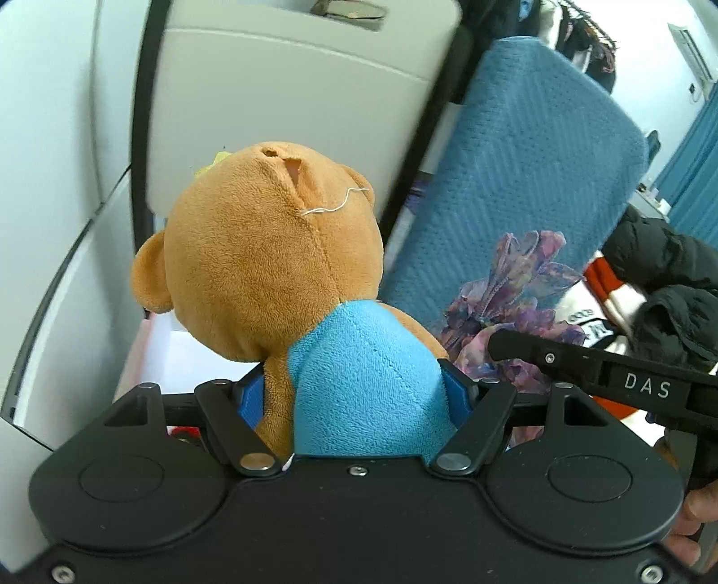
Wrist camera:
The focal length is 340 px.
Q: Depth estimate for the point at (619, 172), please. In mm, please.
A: 384
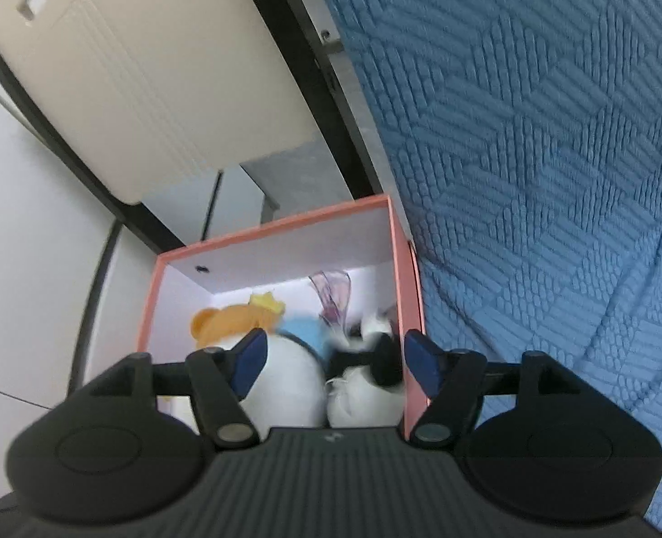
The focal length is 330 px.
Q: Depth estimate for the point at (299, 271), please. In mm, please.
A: 405
